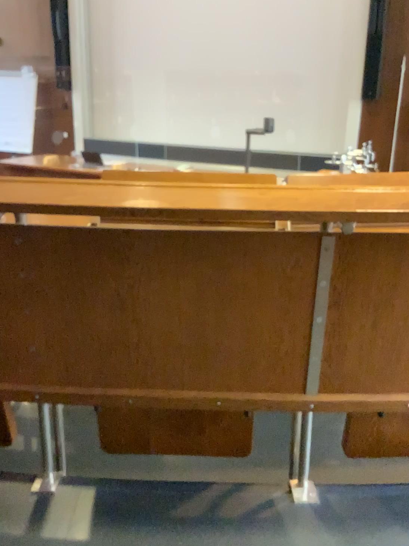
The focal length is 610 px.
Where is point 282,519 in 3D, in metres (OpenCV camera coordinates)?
(0.18, 0.58, 1.42)

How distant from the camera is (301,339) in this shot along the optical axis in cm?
137

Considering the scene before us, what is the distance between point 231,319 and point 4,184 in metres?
0.56

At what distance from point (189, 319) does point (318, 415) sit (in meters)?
0.89

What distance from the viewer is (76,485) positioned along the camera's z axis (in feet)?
4.99

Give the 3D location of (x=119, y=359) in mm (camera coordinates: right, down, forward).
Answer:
(-199, 200, 1410)

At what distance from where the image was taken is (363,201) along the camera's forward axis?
1147 millimetres

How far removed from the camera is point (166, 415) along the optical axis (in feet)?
5.23

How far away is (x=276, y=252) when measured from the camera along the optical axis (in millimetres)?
1287

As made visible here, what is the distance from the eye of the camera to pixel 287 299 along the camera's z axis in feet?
4.38

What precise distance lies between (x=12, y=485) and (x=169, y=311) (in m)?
0.63

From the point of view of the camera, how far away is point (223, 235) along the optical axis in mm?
1271

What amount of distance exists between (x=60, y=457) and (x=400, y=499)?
3.23 feet

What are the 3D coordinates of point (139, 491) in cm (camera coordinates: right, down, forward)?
(-16, 54, 151)

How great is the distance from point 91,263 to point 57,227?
109 millimetres

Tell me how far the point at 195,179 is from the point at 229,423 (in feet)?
2.28

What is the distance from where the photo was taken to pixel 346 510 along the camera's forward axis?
1.45m

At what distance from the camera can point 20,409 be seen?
2115 millimetres
